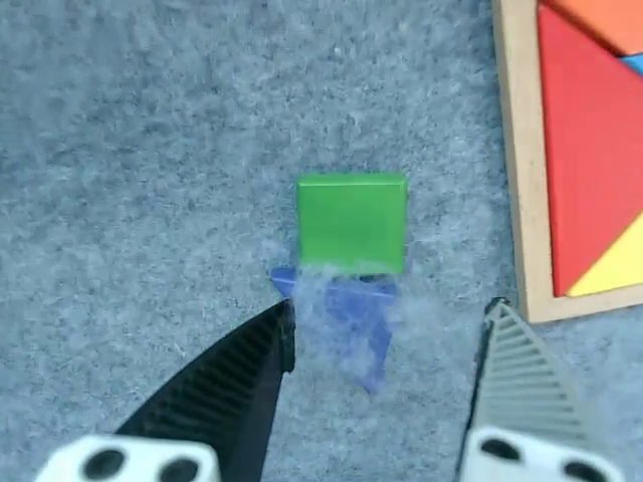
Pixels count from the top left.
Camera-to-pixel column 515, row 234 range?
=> About 15.3 cm.
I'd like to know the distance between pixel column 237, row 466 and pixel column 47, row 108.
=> About 12.6 cm.
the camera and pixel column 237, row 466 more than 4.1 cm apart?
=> Yes.
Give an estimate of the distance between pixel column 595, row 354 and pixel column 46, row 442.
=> About 23.2 cm.
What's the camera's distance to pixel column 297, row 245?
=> About 15.9 cm.
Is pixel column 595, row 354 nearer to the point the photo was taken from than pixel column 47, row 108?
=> No.
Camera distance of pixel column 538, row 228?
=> About 14.6 cm.
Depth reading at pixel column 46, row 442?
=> About 20.0 cm.
